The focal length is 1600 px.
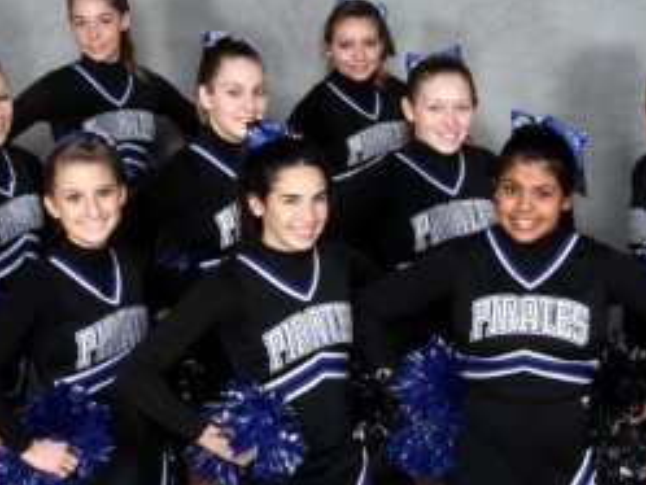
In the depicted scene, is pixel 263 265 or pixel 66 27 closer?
pixel 263 265

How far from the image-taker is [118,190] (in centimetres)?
362

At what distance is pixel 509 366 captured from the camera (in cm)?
341

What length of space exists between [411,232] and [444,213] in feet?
0.33

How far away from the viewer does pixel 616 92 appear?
17.5ft

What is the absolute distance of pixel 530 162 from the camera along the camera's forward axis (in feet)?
11.1

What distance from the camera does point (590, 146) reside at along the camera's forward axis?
213 inches

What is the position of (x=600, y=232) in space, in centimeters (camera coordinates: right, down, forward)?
(95, -4, 547)

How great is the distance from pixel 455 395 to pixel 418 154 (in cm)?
95

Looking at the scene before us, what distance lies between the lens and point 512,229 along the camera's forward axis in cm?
342

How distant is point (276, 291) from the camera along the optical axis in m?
3.43

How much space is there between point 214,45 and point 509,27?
131 cm

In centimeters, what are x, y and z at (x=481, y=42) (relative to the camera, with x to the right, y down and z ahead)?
(53, -67, 538)

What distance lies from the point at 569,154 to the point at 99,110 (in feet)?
6.36

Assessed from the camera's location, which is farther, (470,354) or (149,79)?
(149,79)

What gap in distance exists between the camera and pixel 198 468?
11.5 feet

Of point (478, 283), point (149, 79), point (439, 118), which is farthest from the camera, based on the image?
point (149, 79)

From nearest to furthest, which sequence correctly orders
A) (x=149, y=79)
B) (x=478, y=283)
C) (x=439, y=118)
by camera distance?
(x=478, y=283), (x=439, y=118), (x=149, y=79)

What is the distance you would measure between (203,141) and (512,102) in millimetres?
1448

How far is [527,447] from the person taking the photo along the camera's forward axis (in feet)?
11.1

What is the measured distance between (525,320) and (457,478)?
1.25ft

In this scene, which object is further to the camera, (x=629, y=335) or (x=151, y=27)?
(x=151, y=27)

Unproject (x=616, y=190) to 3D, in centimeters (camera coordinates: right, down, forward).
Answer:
(100, -18, 542)
